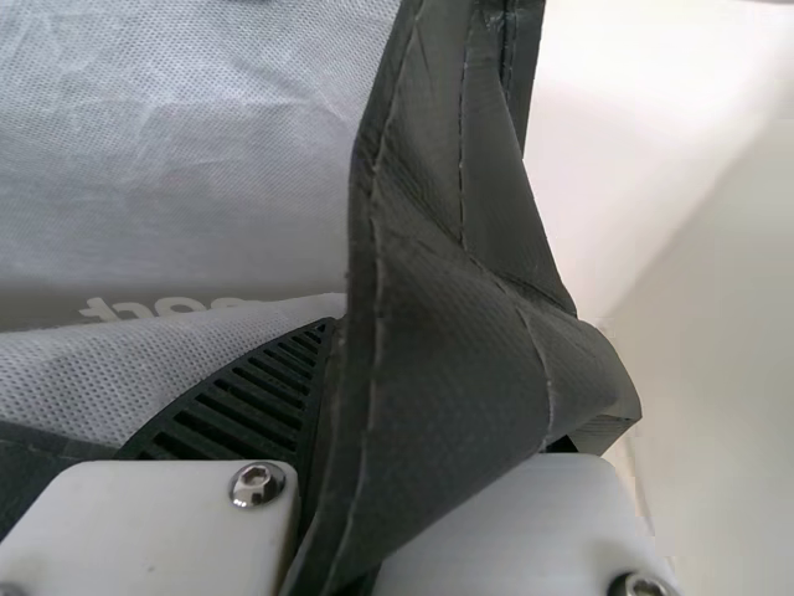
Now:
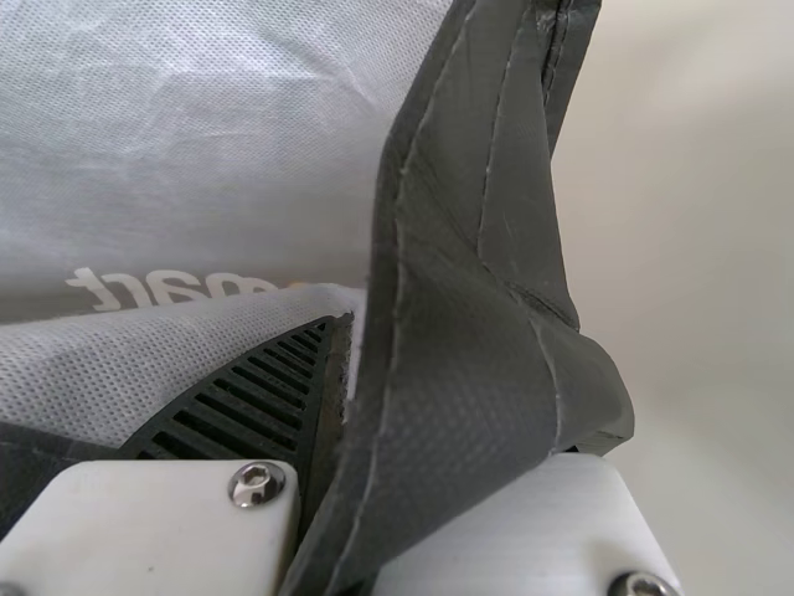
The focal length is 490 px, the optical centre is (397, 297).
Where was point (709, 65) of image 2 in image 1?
out of view
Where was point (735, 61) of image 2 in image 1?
out of view
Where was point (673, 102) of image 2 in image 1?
out of view
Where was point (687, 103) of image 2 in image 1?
out of view
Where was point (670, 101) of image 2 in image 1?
out of view
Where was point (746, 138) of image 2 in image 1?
out of view
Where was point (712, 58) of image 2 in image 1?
out of view
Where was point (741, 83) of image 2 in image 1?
out of view
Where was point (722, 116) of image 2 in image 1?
out of view
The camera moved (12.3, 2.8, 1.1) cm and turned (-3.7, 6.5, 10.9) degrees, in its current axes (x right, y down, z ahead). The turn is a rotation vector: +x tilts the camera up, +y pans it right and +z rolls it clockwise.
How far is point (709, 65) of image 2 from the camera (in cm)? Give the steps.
Same point in image 1: out of view, so can't triangulate
Estimated depth ≈ 29.8 cm
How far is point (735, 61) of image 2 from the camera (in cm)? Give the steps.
Same point in image 1: out of view, so can't triangulate
Estimated depth ≈ 29.1 cm
